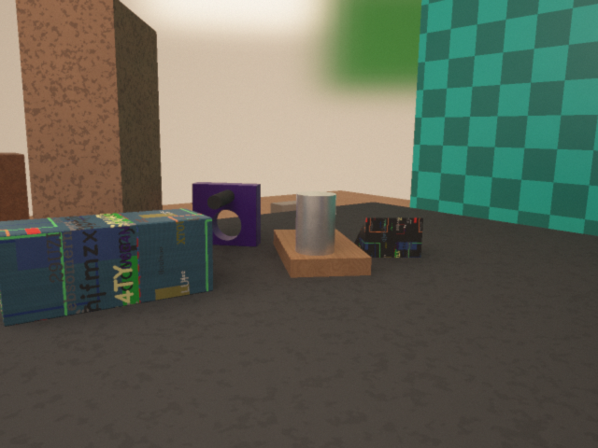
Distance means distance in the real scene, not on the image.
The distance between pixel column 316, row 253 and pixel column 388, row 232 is 10.1 cm.
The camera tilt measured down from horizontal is 10 degrees.
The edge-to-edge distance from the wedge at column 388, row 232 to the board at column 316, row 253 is 1.3 cm.
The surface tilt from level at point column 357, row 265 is 90 degrees.
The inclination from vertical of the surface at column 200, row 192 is 0 degrees.
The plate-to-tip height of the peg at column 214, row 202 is 5.2 cm.
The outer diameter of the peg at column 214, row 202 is 1.5 cm.
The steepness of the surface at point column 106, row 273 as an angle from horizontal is 90 degrees.
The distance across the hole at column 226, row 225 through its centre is 3.5 cm.
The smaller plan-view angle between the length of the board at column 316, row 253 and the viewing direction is 9 degrees.
